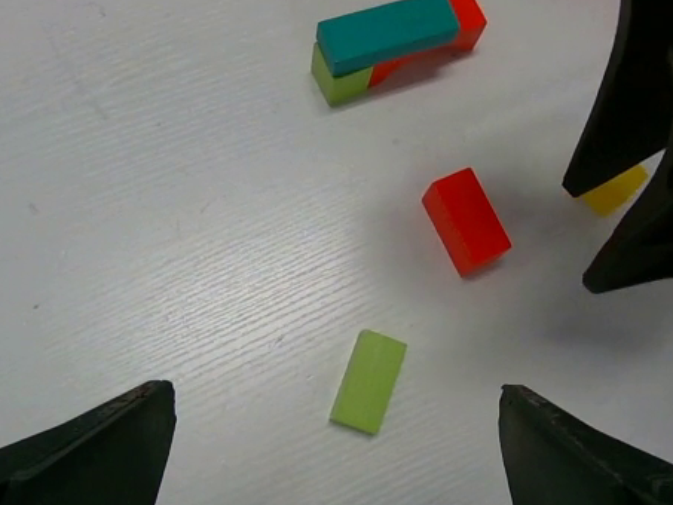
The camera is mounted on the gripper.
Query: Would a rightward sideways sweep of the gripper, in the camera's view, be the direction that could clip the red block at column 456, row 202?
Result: yes
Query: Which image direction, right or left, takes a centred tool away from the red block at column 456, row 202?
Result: left
